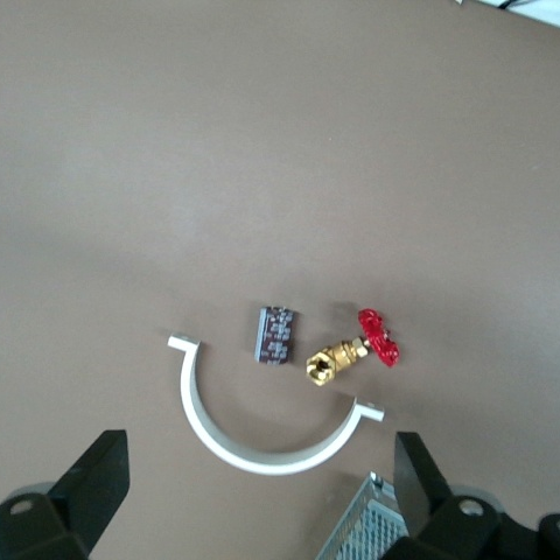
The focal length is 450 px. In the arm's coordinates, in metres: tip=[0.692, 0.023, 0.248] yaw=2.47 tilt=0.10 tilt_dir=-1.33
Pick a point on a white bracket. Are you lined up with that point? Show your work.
White bracket: pixel (243, 457)
Where the gripper would land: (301, 346)
Error right in the image ~ -0.053 m
Error up in the image ~ -0.100 m
Image right, in the arm's axes = (cos(yaw), sin(yaw)) = (cos(2.47), sin(2.47)) = (-0.783, 0.622)
Image up, in the arm's axes = (-sin(yaw), cos(yaw)) = (-0.622, -0.783)
Move = error right * image right + error up * image up = -0.053 * (-0.783, 0.622) + (-0.100) * (-0.622, -0.783) = (0.104, 0.045) m
Target = tip + move = (0.692, 0.023) + (0.104, 0.045) = (0.796, 0.068) m
Distance to move = sqrt(0.104**2 + 0.045**2) = 0.113 m
Lined up (within 0.02 m)? 0.113 >= 0.02, so no
